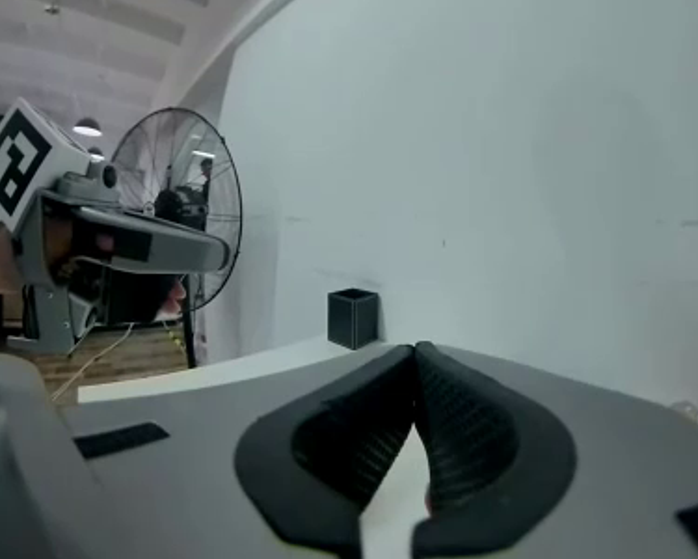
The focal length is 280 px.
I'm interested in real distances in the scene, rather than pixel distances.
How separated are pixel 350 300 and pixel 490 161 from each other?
1.555 feet

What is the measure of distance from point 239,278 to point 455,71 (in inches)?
52.51

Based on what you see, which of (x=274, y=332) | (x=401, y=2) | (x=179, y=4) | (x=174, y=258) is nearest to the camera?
(x=174, y=258)

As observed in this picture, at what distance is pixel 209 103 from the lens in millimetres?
2291

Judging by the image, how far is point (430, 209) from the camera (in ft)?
2.08

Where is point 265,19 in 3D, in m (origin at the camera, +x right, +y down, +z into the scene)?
(-0.627, -1.548, 1.294)

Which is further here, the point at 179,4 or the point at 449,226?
the point at 179,4

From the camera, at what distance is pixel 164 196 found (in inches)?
46.17

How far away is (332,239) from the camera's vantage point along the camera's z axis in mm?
903

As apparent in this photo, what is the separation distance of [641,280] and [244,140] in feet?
5.56

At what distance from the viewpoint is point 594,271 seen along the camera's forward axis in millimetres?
398

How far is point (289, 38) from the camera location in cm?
108.7

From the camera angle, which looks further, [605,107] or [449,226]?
[449,226]

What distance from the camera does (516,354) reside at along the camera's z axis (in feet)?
1.74

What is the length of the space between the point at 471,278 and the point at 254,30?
2043 millimetres

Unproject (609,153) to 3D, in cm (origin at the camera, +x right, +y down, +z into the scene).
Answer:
(46.9, -20.3, 33.6)

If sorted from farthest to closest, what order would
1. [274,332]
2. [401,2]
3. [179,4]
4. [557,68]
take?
[179,4]
[274,332]
[401,2]
[557,68]

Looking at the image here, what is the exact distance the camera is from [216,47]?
5.913 ft

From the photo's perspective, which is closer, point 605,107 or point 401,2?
point 605,107

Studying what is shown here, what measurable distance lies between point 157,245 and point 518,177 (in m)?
0.58

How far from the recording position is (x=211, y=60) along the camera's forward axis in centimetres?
186.4

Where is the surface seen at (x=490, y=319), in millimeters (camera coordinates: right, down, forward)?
(293, 97, 561)

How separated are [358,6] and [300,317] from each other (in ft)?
3.92
